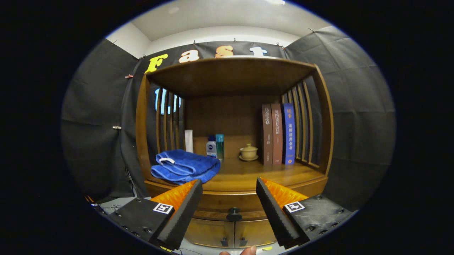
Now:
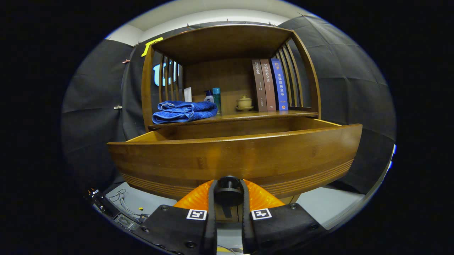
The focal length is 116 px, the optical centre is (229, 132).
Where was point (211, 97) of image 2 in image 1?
[213, 143]
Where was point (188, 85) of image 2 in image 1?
[189, 124]
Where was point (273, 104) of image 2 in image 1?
[280, 157]
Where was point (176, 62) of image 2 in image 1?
[176, 95]
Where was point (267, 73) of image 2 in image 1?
[277, 122]
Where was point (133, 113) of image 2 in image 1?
[131, 135]
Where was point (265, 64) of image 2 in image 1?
[276, 111]
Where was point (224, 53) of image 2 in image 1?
[231, 90]
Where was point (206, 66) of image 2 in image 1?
[210, 103]
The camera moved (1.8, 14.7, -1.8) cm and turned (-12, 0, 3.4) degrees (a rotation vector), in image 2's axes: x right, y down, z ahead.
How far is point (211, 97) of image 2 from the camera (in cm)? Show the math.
Match in image 1: (213, 143)
Lens distortion: too large to triangulate
Estimated depth ~ 54.6 cm
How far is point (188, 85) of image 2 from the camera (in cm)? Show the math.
Match in image 1: (189, 124)
Lens distortion: too large to triangulate
Estimated depth ~ 58.7 cm
